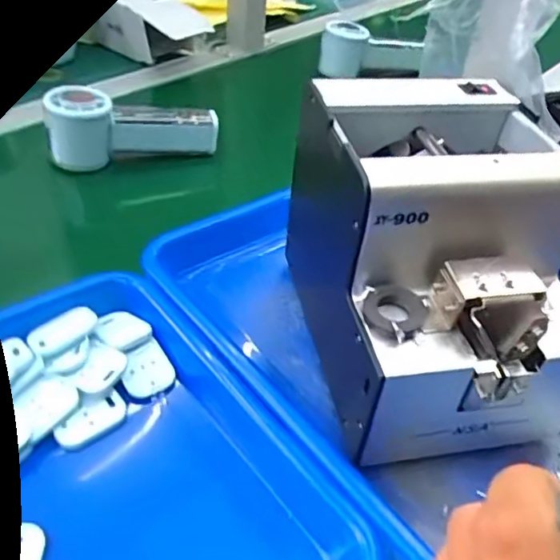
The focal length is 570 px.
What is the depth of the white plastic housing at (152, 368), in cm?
33.7
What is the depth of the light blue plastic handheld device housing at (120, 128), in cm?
51.9
